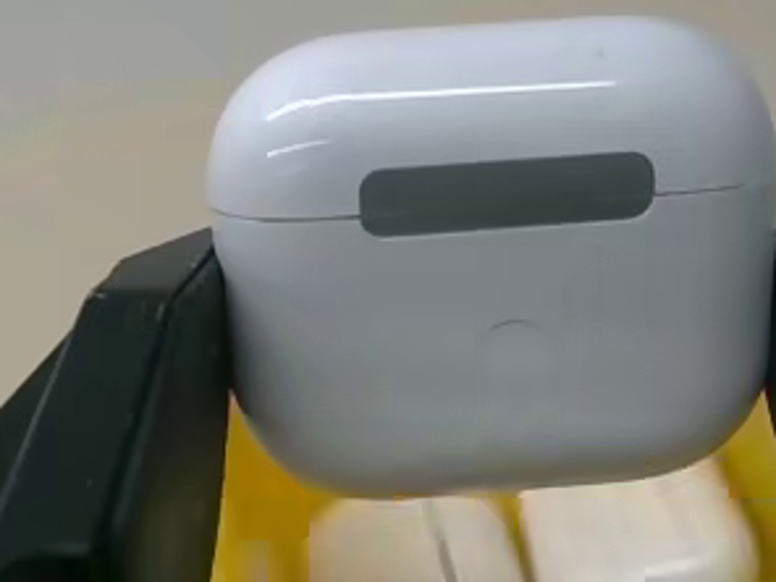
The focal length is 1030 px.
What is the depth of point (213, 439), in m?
0.087
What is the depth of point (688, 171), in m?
0.084
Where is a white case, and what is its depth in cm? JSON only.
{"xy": [494, 237], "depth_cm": 8.6}
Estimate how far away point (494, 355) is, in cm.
8.9
